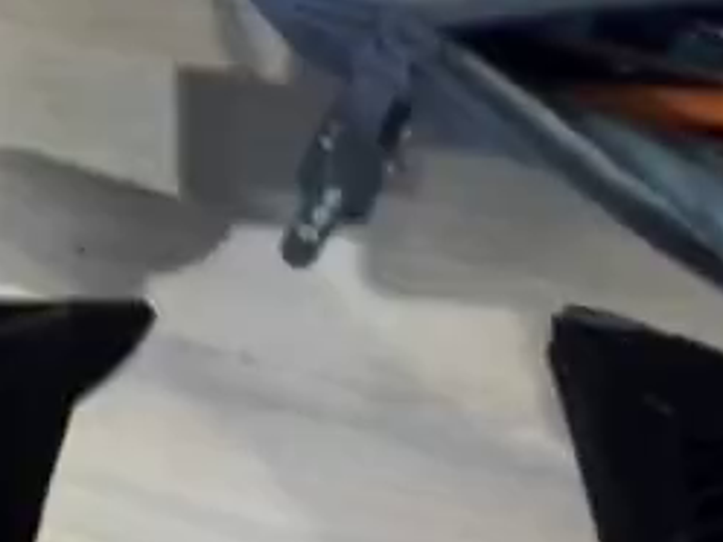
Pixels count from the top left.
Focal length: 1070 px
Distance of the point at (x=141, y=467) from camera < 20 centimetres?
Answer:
no
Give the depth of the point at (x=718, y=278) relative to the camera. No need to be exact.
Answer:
Maybe 20 centimetres.
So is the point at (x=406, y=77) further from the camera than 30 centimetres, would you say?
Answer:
no
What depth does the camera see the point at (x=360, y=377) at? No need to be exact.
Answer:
It's 33 centimetres away.
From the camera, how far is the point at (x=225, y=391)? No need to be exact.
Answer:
About 34 centimetres.
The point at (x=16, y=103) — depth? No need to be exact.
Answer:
About 31 centimetres from the camera.
